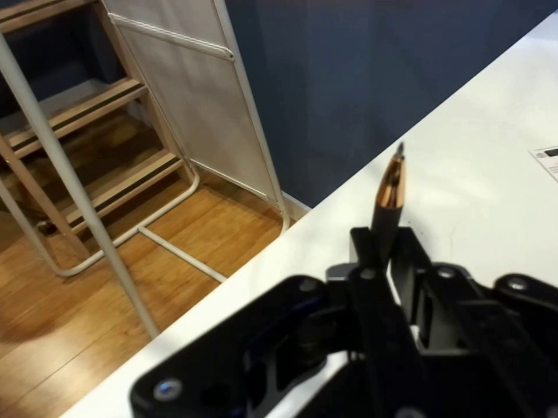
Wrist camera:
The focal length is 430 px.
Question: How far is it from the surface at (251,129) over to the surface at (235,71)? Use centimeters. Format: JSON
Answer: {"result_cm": 15.6}

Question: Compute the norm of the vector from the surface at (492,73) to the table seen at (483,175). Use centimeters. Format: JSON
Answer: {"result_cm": 16.1}

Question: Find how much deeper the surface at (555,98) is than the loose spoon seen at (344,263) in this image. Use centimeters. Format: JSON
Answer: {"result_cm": null}

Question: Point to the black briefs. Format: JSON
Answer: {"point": null}

